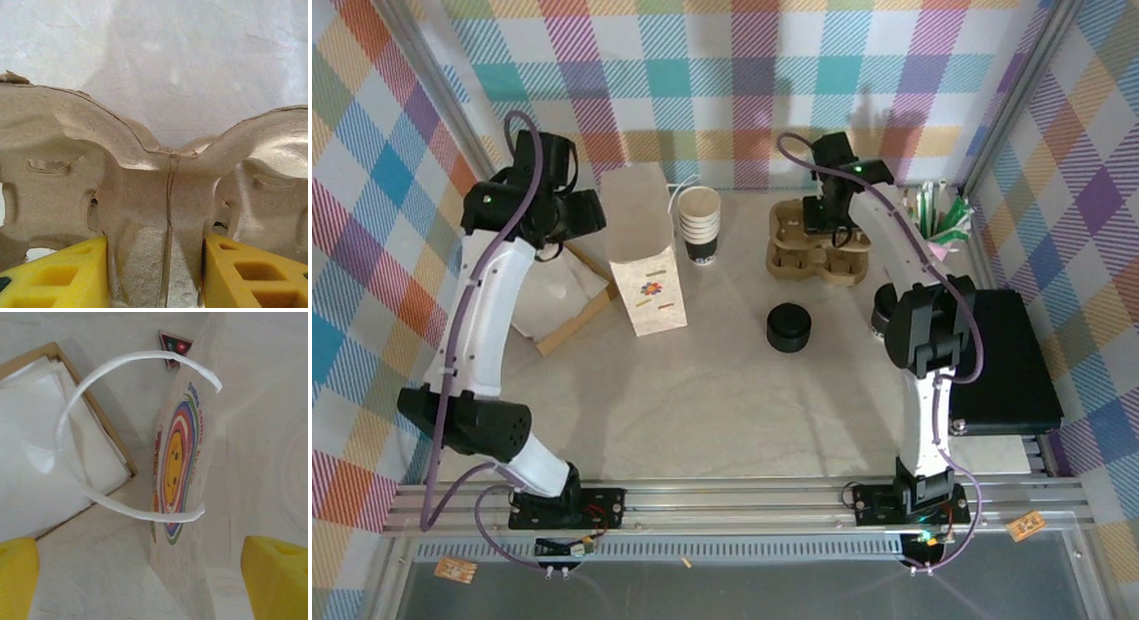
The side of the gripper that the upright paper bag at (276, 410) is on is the right.
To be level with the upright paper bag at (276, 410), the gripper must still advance 9 in.
